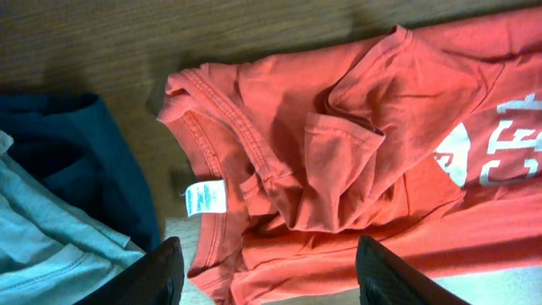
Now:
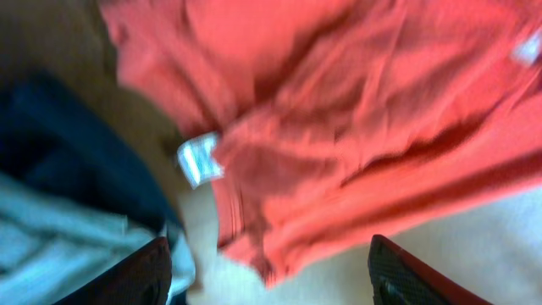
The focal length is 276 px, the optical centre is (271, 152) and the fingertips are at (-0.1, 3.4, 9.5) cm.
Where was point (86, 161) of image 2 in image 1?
[107, 178]
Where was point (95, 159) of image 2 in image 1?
[116, 179]
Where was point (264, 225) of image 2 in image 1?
[238, 263]
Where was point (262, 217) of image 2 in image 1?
[239, 255]
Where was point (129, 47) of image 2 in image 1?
[180, 99]
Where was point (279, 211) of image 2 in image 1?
[256, 255]
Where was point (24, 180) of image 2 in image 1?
[44, 183]
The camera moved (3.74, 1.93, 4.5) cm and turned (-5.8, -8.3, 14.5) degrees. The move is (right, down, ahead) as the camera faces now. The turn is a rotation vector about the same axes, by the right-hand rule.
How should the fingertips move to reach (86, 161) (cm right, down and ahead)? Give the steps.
Match in image 1: (107, 178)
Lens distortion: small
Without the rotation = (107, 178) rotated by (5.8, 8.3, -14.5) degrees = (165, 182)
Parallax in x = 165 - 86 = 79 px
Pixels from centre = 165 - 271 = -106 px
Depth = (focal length * move right - pixels from centre * move ahead) / parallax = (276 * 3.74 - (-106) * 4.5) / 79 = (1032.24 - (-477)) / 79 = 1509.24 / 79 = 19.1 cm
Right of the camera = (x - centre x) * depth / focal length = (86 - 271) * 19.1 / 276 = -12.8 cm
Down from the camera = (y - centre y) * depth / focal length = (161 - 152) * 19.1 / 276 = 0.6 cm
Offset = (right, down, depth) - fingertips = (-12.8, 0.6, 19.1) - (-0.1, 3.4, 9.5) = (-12.7, -2.8, 9.6) cm
Would closing now pinch that exact spot? no
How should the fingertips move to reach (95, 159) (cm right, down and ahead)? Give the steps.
Match in image 1: (116, 179)
Lens distortion: small
Without the rotation = (116, 179) rotated by (5.8, 8.3, -14.5) degrees = (173, 181)
Parallax in x = 173 - 95 = 78 px
Pixels from centre = 173 - 271 = -98 px
Depth = (focal length * move right - pixels from centre * move ahead) / parallax = (276 * 3.74 - (-98) * 4.5) / 78 = (1032.24 - (-441)) / 78 = 1473.24 / 78 = 18.9 cm
Right of the camera = (x - centre x) * depth / focal length = (95 - 271) * 18.9 / 276 = -12.1 cm
Down from the camera = (y - centre y) * depth / focal length = (159 - 152) * 18.9 / 276 = 0.5 cm
Offset = (right, down, depth) - fingertips = (-12.1, 0.5, 18.9) - (-0.1, 3.4, 9.5) = (-12.0, -2.9, 9.4) cm
Would closing now pinch that exact spot? no
